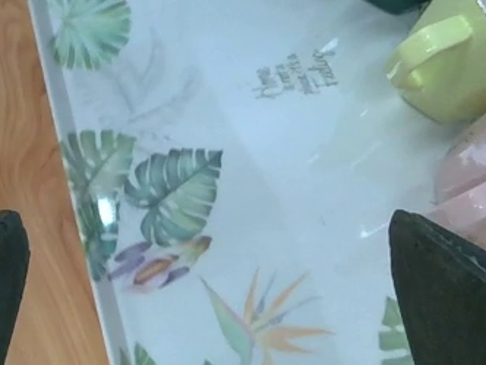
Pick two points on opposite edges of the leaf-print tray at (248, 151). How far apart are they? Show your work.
True span ~ 22.9 cm
Edges: (74, 194), (416, 114)
Apparent span = sqrt((416 - 74)**2 + (194 - 114)**2) = 351 px
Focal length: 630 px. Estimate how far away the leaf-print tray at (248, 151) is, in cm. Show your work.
Distance = focal length * true span / apparent span = 630 * 22.9 / 351 = 41.1 cm
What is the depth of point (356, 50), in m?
0.432
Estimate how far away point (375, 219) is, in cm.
39.3
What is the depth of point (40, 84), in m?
0.403
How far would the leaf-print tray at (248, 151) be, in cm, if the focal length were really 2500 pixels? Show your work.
Distance = focal length * true span / apparent span = 2500 * 22.9 / 351 = 163.1 cm
